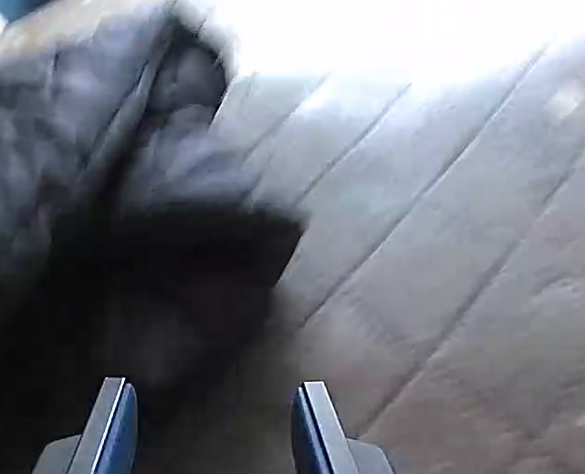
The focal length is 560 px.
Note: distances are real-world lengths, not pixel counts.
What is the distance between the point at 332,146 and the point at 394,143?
0.035 metres

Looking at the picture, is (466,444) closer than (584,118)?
Yes

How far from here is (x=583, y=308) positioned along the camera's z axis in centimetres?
20.1

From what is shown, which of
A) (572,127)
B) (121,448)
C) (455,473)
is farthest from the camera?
(572,127)

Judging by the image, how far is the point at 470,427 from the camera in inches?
7.40

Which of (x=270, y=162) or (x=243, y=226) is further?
(x=270, y=162)

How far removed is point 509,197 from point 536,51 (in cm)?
12.9

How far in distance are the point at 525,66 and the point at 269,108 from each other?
162 millimetres

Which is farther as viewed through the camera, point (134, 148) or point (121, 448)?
point (134, 148)

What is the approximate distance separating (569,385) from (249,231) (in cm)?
13.7

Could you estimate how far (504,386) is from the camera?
19.3 cm

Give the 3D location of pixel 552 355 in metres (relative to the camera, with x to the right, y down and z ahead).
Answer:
(0.099, 0.043, 0.193)

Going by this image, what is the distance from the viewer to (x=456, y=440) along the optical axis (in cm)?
18.6

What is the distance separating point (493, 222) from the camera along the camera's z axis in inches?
9.52

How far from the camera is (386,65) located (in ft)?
1.126

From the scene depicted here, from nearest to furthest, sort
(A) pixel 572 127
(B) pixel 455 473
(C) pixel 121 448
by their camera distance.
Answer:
(C) pixel 121 448, (B) pixel 455 473, (A) pixel 572 127

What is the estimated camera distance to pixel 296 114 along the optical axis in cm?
33.6

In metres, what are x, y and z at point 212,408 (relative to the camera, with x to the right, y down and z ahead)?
(-0.033, 0.072, 0.227)

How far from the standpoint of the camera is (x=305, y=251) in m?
0.264

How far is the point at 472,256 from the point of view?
0.768ft

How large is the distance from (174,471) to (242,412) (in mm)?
37

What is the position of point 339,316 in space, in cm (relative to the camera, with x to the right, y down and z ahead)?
(2.0, 3.3, 23.4)

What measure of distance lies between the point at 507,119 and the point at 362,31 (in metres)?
0.143
